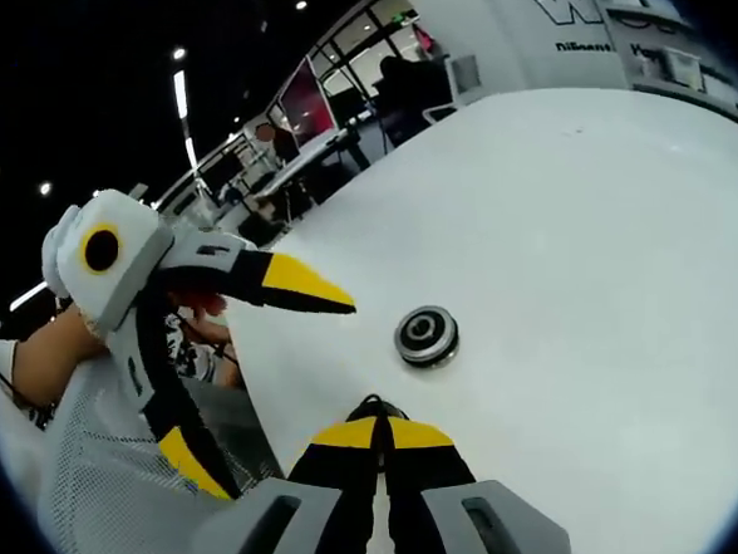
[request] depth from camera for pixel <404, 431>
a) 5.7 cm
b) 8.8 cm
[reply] b
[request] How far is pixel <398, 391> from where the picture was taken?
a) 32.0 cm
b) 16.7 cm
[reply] b
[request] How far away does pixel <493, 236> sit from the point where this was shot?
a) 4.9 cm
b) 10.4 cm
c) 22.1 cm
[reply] c
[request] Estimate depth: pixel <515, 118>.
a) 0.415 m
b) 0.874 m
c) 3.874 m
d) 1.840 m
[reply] a
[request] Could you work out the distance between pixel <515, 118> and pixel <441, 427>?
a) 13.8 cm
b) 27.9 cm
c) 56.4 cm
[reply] c
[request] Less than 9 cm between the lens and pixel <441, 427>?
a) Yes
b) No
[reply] b
